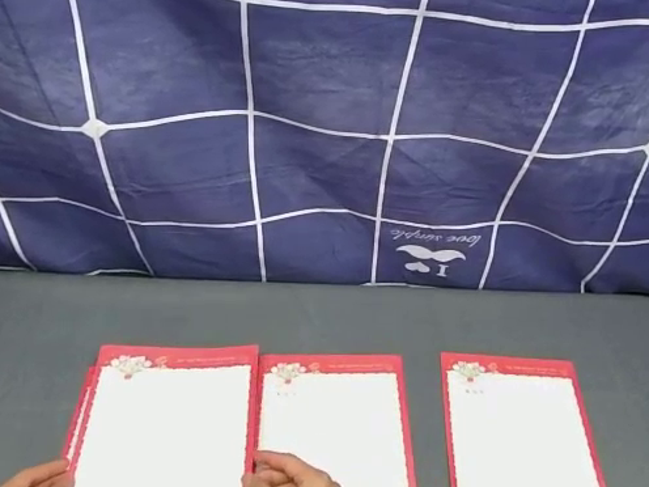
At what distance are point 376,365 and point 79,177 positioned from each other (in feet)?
1.36

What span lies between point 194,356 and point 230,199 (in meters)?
0.20

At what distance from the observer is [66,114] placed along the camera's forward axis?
1.903ft

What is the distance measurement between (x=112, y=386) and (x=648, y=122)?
650mm

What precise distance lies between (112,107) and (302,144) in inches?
7.58

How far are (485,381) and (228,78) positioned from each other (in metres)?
0.49

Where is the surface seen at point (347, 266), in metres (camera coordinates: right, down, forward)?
(0.033, 0.035, 0.839)

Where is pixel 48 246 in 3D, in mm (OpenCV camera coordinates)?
(-344, 2, 795)

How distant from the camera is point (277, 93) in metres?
0.59

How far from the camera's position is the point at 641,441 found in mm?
682

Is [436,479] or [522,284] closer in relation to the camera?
[436,479]

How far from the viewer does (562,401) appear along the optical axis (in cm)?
71.7

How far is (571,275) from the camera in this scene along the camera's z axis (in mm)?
829

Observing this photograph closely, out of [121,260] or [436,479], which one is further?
[121,260]

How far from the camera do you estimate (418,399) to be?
0.71 m

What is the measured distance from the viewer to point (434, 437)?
0.68m

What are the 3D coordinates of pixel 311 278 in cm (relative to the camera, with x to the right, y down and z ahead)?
(-1.8, 5.2, 85.4)

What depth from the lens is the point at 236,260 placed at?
799mm

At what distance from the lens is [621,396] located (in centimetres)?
72.3

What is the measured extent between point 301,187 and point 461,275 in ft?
0.87
